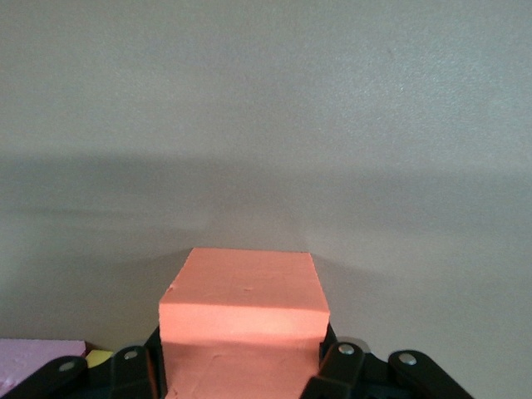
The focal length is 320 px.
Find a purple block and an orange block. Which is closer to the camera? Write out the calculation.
Purple block: pixel (22, 357), depth ≈ 16.9 cm
Orange block: pixel (244, 313), depth ≈ 11.3 cm
Compare the depths: 11.3 < 16.9
Closer: orange block
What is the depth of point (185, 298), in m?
0.116
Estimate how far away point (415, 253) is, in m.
0.171
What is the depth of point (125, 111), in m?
0.158
